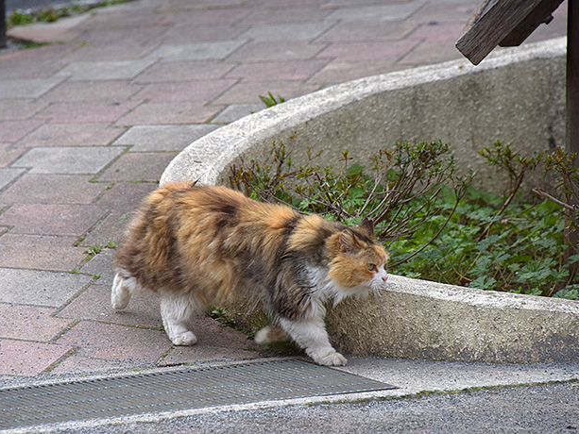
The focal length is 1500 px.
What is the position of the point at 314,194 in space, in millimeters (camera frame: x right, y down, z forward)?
(140, -126, 8516)

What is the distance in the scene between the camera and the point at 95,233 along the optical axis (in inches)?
374

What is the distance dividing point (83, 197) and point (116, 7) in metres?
10.2

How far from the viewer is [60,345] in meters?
7.31

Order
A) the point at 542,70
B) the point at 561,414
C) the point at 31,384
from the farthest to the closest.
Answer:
1. the point at 542,70
2. the point at 31,384
3. the point at 561,414

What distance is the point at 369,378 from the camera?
259 inches

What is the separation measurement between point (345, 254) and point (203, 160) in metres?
2.23

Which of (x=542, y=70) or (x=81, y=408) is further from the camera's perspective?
(x=542, y=70)

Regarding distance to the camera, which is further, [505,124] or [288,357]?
[505,124]

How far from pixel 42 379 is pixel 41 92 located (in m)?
8.07

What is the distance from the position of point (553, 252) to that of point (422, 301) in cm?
221

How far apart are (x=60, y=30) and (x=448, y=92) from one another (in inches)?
355

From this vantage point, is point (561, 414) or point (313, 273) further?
point (313, 273)

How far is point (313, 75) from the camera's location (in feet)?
44.8

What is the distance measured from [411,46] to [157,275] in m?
7.97

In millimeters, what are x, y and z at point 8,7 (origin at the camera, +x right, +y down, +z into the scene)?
(-3992, -2981, 21241)

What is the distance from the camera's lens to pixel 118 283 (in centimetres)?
764

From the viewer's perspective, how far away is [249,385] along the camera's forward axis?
6476 millimetres

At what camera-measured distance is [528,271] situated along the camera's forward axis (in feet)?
27.3

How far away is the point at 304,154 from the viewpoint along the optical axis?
9781mm

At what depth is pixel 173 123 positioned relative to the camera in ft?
40.7

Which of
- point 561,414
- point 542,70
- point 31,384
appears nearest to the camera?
point 561,414

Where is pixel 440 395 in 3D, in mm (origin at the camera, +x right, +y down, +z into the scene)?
(612, 724, 6064)
